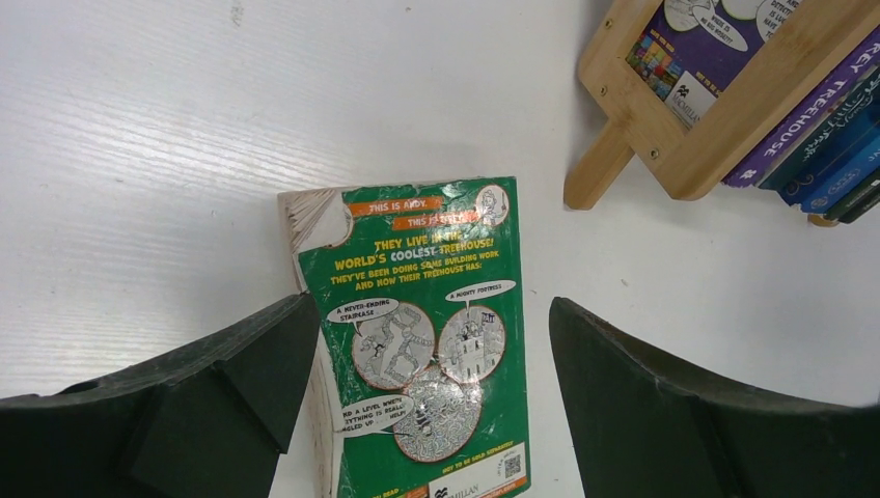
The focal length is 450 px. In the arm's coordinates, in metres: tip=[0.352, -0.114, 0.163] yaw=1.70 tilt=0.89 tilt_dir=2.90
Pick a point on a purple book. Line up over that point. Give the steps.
Purple book: at (804, 116)
Spot straight below the gripper: (375, 277)
Error right in the picture ≈ 0.205 m
Error up in the picture ≈ 0.080 m
Picture right, in the arm's axes = (cos(yaw), sin(yaw)) = (cos(1.70), sin(1.70)) = (-0.129, 0.992)
Picture up, in the arm's axes = (-sin(yaw), cos(yaw)) = (-0.992, -0.129)
Move = error right × picture right + error up × picture up = 0.205 × (-0.129, 0.992) + 0.080 × (-0.992, -0.129) = (-0.106, 0.193) m
Target = tip + move = (0.352, -0.114) + (-0.106, 0.193) = (0.246, 0.079) m
Length of the move = √((-0.106)² + 0.193²) = 0.220 m
Lined up to begin with (within 0.02 m)? 0.220 ≥ 0.02, so no
